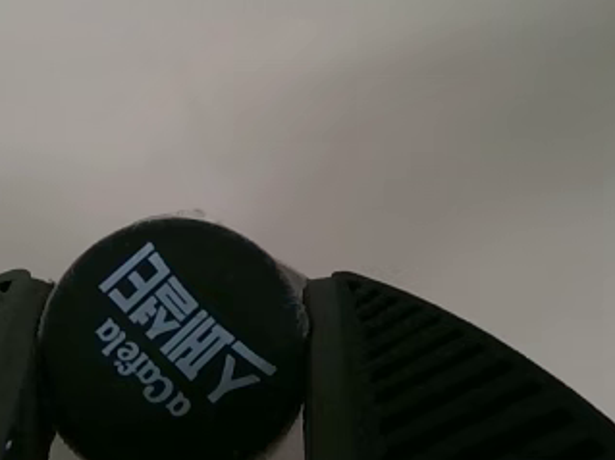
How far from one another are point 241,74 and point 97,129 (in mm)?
65

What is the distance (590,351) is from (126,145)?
0.196 m

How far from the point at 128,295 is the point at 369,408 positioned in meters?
0.039

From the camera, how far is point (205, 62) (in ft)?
1.041

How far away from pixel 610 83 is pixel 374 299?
0.256m

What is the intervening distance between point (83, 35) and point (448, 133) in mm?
160

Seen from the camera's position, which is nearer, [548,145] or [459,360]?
[459,360]

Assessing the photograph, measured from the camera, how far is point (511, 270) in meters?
0.299

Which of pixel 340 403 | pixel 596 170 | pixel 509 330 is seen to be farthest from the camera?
pixel 596 170

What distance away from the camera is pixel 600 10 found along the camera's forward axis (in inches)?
13.57

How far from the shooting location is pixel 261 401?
10.6 centimetres

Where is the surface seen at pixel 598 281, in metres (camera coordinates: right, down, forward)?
(0.111, 0.020, 0.301)

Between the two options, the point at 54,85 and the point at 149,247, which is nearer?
the point at 149,247

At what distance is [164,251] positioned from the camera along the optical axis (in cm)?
11.2

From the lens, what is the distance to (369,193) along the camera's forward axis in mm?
304

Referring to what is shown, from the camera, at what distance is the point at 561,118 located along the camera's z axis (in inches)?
12.77

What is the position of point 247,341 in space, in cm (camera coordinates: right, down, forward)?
(-0.9, 1.6, 10.8)

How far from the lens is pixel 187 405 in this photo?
0.104 metres

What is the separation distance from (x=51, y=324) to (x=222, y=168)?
198mm

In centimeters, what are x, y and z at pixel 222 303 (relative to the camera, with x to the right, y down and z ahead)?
(-1.3, 1.1, 10.9)

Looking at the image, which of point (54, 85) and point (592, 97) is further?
point (592, 97)

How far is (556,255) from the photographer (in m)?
0.303

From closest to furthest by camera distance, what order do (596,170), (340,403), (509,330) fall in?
(340,403), (509,330), (596,170)
